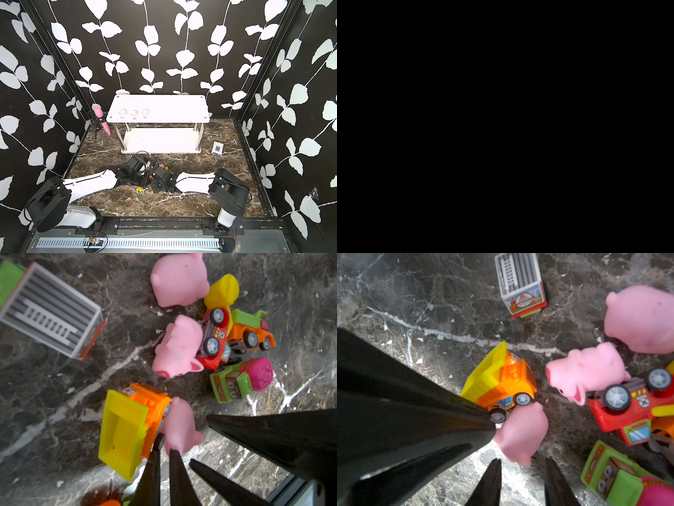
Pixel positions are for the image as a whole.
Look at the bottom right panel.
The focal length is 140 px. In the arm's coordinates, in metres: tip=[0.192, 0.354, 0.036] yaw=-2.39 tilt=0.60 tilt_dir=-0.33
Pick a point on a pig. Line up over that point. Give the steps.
Pig: at (520, 431)
Where the gripper would land: (521, 463)
Gap right in the image ≈ 0.000 m
Gap up in the image ≈ 0.021 m
Image right, in the arm's axes = (cos(yaw), sin(yaw)) = (cos(-2.39), sin(-2.39)) = (-0.731, -0.683)
Image up, in the arm's axes = (-sin(yaw), cos(yaw)) = (0.683, -0.731)
Move = gap right × image right + gap up × image up = 0.000 × (-0.731, -0.683) + 0.021 × (0.683, -0.731) = (0.014, -0.015) m
New position = tip + move = (0.192, 0.354) + (0.014, -0.015) = (0.206, 0.339) m
Distance to move = √(0.014² + (-0.015)²) = 0.021 m
Already lined up (within 0.02 m)? 0.021 ≥ 0.02, so no
